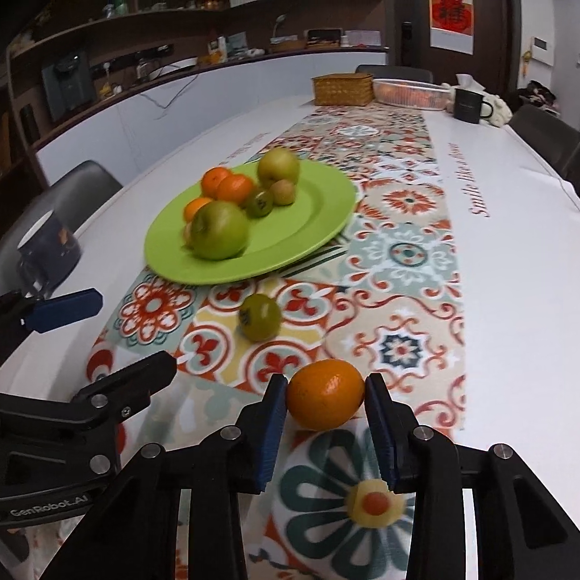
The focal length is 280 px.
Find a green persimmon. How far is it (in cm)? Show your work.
Position in the image: (260, 317)
Opposite edges: (260, 293), (260, 342)
Size in pixels = 342 - 293 = 49 px
Real size: about 3.0 cm
Distance from the camera = focal length * real size / size in pixels = 280 * 3.0 / 49 = 17.1 cm
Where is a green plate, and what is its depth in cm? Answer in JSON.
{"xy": [313, 223], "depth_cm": 22.9}
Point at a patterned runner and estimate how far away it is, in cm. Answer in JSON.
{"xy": [394, 250], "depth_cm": 22.1}
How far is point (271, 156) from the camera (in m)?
0.259
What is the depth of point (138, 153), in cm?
81.6
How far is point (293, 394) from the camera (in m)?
0.111
